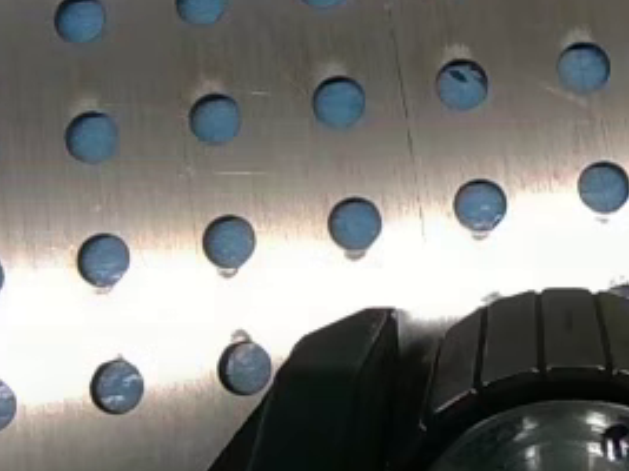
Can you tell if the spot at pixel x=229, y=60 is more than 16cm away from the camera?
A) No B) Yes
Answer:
A
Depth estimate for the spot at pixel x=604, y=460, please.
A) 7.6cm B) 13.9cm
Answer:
A
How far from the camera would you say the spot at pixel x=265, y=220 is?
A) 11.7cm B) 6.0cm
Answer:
A
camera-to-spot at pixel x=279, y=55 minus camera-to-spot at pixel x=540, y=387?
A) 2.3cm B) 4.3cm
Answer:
B
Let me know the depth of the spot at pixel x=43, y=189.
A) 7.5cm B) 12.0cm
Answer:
B
